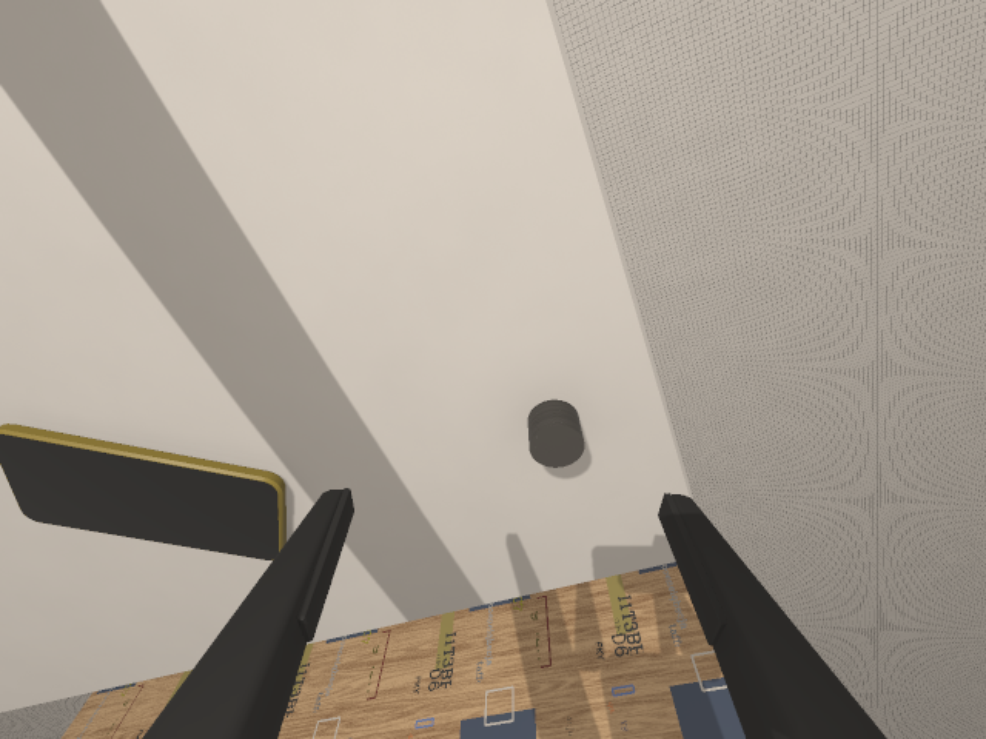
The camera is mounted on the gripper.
Question: If the hand keeps moving straight where it points, how far until the fingertips are level with the cylinder?
A) 14 centimetres
B) 9 centimetres
Answer: B)

Question: Checking: how far is the phone from my camera right now?
A) 14 centimetres
B) 52 centimetres
C) 27 centimetres
D) 100 centimetres
Answer: C)

Question: How much lateral travel brings the tool tip in line with the cylinder?
A) 3 centimetres left
B) 3 centimetres right
Answer: B)

Question: Say whether the arm needs to shift left or right to align with the phone.
A) left
B) right
Answer: A)

Question: left or right for the spot at pixel (663, 476)
A) right
B) left
Answer: A)

Question: The gripper must shift which way to line up with the spot at pixel (359, 538), left or right?
A) right
B) left
Answer: B)

Question: if the hand moves 5.4 centimetres straight ahead, does it still fall short of the spot at pixel (359, 538)
A) No
B) Yes
Answer: B)

Question: If the end effector travels 6 centimetres straight along where it's pointed, does it stop short of the spot at pixel (496, 341)?
A) No
B) Yes
Answer: B)

